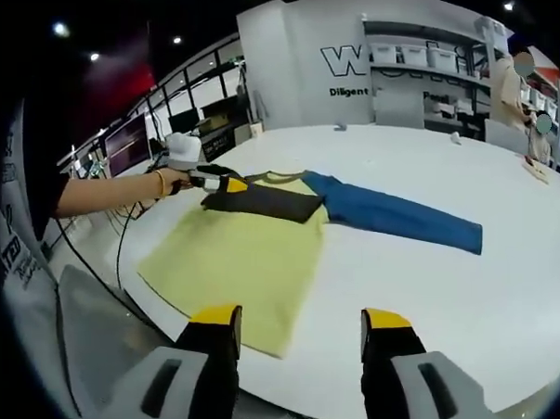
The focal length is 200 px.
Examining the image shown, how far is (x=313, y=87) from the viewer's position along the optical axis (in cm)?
236.2

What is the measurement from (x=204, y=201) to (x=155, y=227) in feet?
0.58

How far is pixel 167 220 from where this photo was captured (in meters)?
0.51

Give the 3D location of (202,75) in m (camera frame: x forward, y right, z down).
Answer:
(3.273, -1.713, -2.903)

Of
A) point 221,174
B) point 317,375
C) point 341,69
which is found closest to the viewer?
point 317,375

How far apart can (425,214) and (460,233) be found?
0.08m

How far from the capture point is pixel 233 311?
9.2cm

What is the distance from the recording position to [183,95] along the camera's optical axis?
147.13 inches

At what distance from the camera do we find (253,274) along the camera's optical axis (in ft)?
0.92

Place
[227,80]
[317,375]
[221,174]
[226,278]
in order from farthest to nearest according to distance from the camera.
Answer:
[227,80] → [221,174] → [226,278] → [317,375]

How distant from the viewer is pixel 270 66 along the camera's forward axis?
7.145 ft

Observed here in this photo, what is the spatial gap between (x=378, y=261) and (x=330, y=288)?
83mm

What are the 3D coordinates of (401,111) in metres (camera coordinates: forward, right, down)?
(1.375, 1.081, -0.919)

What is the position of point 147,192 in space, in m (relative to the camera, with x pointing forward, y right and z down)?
(0.318, -0.259, -0.037)

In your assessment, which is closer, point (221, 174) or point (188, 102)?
point (221, 174)

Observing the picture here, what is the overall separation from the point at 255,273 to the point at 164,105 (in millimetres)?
5708

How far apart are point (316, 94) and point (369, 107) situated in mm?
763

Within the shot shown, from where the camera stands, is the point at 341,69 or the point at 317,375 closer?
the point at 317,375

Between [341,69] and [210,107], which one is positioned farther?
[210,107]

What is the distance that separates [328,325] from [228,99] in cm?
386.0

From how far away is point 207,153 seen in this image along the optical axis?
227.3 centimetres

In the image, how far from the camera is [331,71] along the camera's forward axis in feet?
7.01

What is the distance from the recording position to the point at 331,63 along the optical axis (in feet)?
6.75
